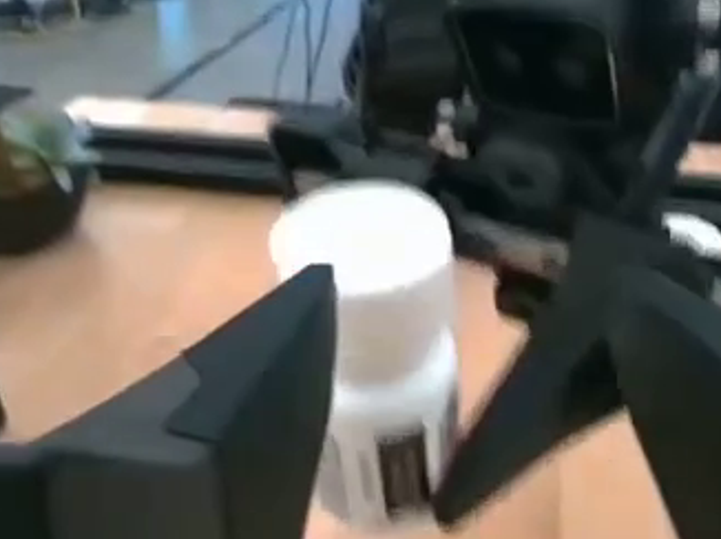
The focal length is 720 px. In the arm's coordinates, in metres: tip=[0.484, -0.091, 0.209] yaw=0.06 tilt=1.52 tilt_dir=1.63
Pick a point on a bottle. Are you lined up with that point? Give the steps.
Bottle: at (363, 226)
Spot straight below the gripper: below the image
Offset right in the image ≈ -0.019 m
Offset up in the image ≈ 0.028 m
Image right, in the arm's axes = (cos(yaw), sin(yaw)) = (cos(0.06), sin(0.06)) = (0.998, 0.060)
Image up, in the arm's axes = (-sin(yaw), cos(yaw)) = (-0.060, 0.998)
Move = offset right × image right + offset up × image up = -0.019 × (0.998, 0.060) + 0.028 × (-0.060, 0.998) = (-0.021, 0.027) m
Target = tip + move = (0.484, -0.091) + (-0.021, 0.027) = (0.463, -0.064) m
Length of the move = √((-0.021)² + 0.027²) = 0.034 m
Lined up (within 0.02 m)? 0.034 ≥ 0.02, so no
